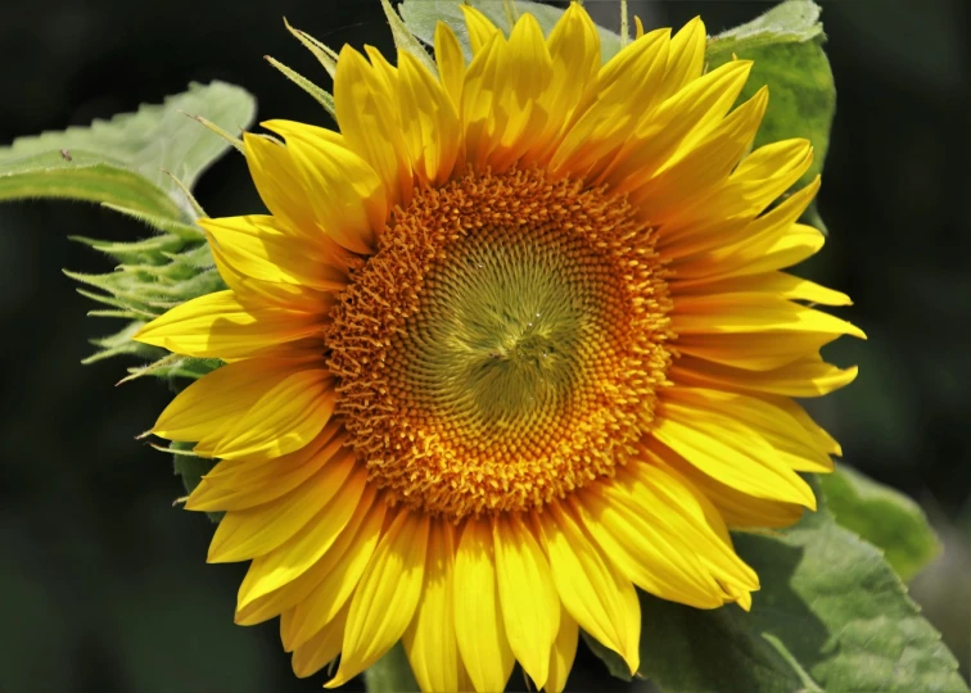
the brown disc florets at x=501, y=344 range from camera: 41.0 centimeters.
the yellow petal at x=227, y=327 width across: 1.4 centimeters.
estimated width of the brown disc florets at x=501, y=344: 9.5 centimeters.
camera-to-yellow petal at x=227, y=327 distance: 36.7 centimeters.
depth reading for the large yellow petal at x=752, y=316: 40.9 centimeters.
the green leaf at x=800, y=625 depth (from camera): 42.8 centimeters.
